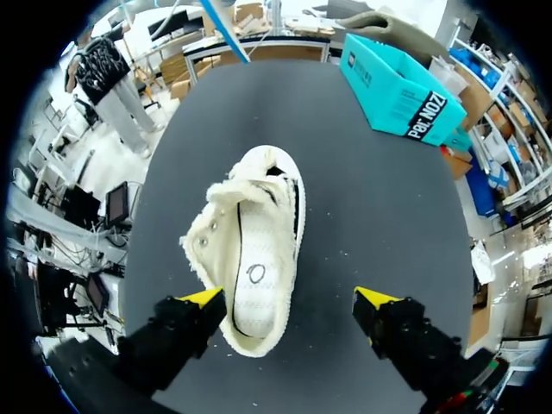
Query: How far does the camera sit from the shoe located at x=250, y=259?
Result: 21.8 cm
Query: For this photo, is the surface at x=215, y=345 or the surface at x=241, y=349 closer to the camera?
Result: The surface at x=241, y=349
Query: From where the camera stands, is the surface at x=153, y=150 or the surface at x=310, y=207 closer?
Result: The surface at x=310, y=207
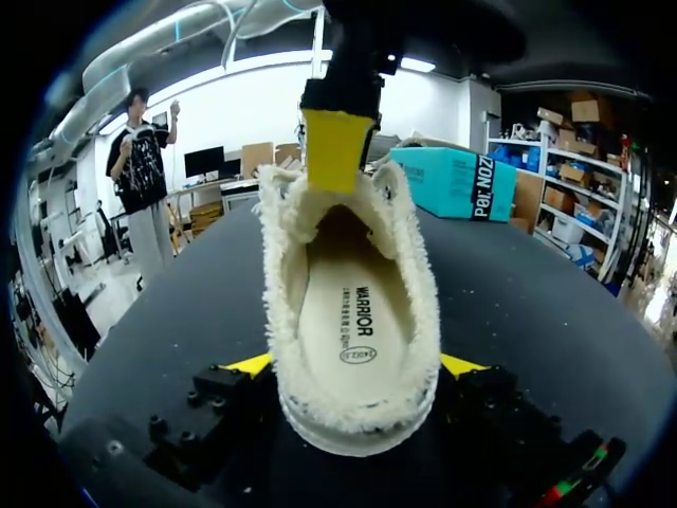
Query: How far does the camera sit from the insole located at x=354, y=319?
Result: 11.7 cm
Query: For this photo, is the surface at x=454, y=422 or the surface at x=277, y=132 closer to the camera?
Result: The surface at x=454, y=422
Query: From where the camera stands, is the surface at x=284, y=297 or the surface at x=531, y=311 closer?
Result: The surface at x=284, y=297
